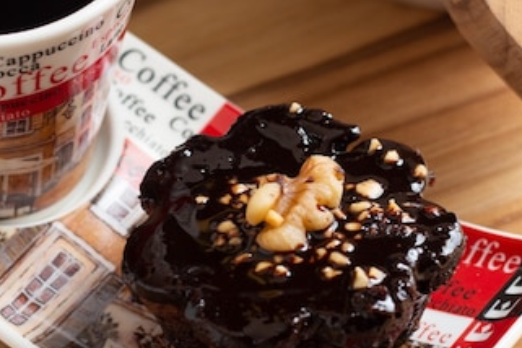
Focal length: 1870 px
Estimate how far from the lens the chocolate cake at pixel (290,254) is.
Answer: about 0.425 meters
